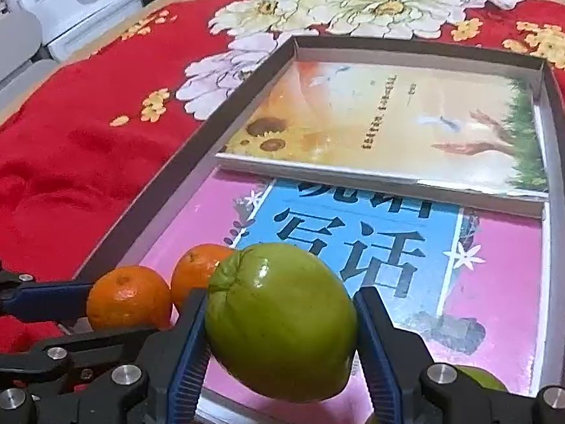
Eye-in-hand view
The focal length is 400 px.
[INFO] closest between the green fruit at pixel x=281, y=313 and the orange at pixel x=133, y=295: the green fruit
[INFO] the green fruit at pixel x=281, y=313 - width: 0.04 metres
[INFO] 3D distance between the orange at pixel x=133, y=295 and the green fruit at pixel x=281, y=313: 0.08 metres
